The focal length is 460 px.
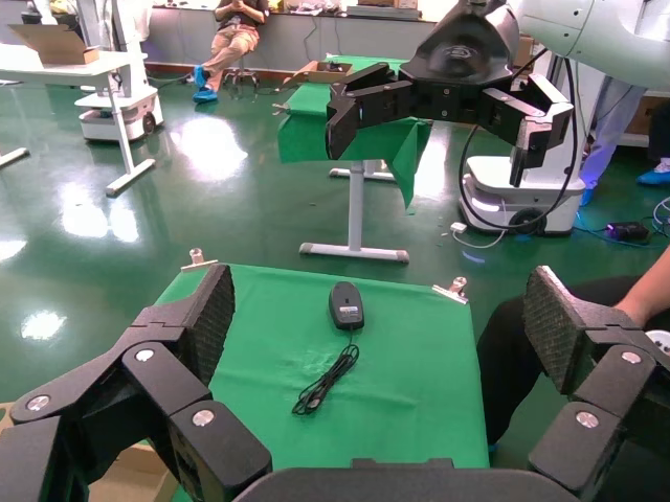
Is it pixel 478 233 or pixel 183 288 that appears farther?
pixel 478 233

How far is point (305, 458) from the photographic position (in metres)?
0.592

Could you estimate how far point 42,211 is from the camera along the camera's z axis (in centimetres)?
270.1

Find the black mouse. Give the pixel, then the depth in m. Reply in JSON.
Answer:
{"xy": [345, 305], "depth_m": 0.813}

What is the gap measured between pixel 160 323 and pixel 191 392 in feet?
0.109

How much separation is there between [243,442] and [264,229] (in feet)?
8.434

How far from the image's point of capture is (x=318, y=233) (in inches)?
102.65

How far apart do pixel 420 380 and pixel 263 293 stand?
0.335 m

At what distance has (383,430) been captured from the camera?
0.630 metres

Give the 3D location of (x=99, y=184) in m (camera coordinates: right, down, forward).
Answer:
(-1.529, -0.433, 3.016)

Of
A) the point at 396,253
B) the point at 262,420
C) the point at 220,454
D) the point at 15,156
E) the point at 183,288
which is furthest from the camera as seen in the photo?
the point at 15,156

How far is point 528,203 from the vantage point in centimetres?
247.4

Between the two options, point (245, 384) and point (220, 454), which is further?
point (245, 384)

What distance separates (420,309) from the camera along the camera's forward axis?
849mm

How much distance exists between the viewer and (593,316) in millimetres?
121

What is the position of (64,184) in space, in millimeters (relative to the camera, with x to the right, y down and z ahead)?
(-1747, -429, 2996)

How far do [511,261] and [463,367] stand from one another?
5.812 feet

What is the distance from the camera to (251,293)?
86.4 centimetres
